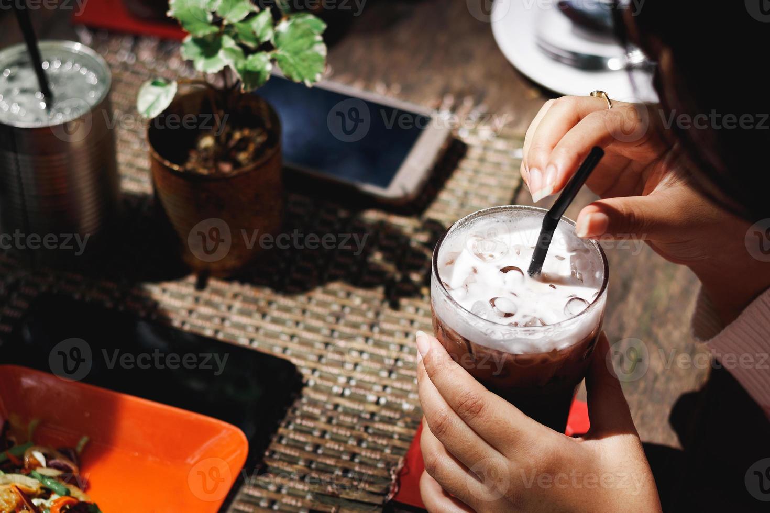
<question>Could you tell me whether the green leaf @ (x=300, y=48) would fit into a gap 20 mm wide?</question>
<answer>No</answer>
<question>Teleop here, how wide is the iced cocoa drink @ (x=519, y=308) so I can set the jaws? Measure in millimeters.</question>
<answer>84 mm</answer>
<question>Is the smartphone @ (x=355, y=137)'s width bigger than 100 mm?</question>
<answer>No</answer>
<question>For this image, determine the depth of the smartphone @ (x=355, y=137). Measure in millimeters.</question>
<answer>775 mm</answer>
